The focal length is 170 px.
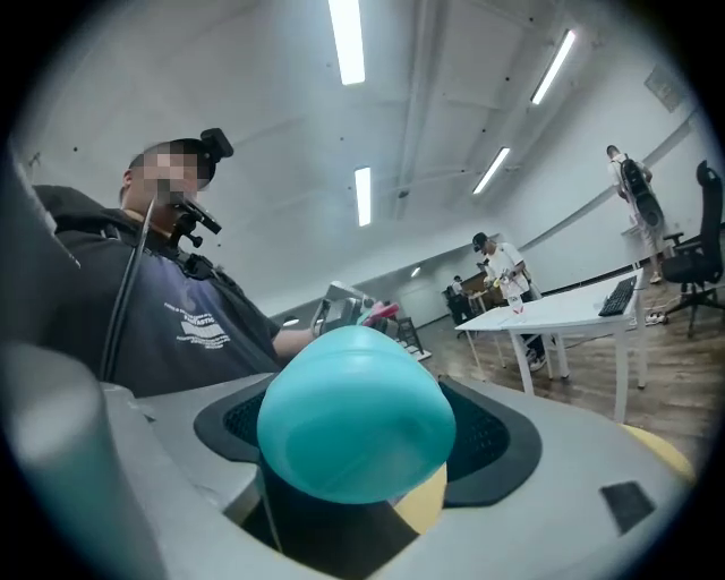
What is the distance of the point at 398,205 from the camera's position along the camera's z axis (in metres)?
3.993

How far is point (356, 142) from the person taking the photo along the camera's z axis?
7.602ft

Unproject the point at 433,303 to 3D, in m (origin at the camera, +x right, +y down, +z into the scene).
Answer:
(2.904, 0.529, 6.566)

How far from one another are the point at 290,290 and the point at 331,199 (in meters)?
2.570

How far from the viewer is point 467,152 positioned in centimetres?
274.2

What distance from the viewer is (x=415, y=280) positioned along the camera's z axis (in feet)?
21.940

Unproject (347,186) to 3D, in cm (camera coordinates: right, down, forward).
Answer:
(-28.4, -214.9, 323.6)

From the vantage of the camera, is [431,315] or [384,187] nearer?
[384,187]

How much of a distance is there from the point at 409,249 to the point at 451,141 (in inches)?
108.19

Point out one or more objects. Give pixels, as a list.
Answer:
- spray bottle (354, 425)

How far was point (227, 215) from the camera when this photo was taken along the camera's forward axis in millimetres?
2783

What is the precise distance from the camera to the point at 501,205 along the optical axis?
13.003ft

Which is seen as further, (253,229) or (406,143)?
(253,229)

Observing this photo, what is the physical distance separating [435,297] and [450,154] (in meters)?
5.038

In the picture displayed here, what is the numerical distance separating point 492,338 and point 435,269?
4111 mm

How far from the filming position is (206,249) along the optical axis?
3229mm

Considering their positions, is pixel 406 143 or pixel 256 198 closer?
pixel 406 143

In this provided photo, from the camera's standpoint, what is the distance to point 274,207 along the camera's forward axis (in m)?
3.146
